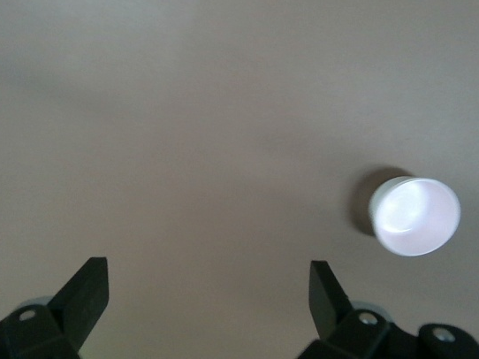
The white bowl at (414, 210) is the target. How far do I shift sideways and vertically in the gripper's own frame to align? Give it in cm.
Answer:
The sideways and vertical offset from the gripper's axis to the white bowl at (414, 210) is 28.4 cm to the right and 5.8 cm down.
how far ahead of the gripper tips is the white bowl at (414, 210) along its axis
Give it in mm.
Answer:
342 mm from the fingertips.
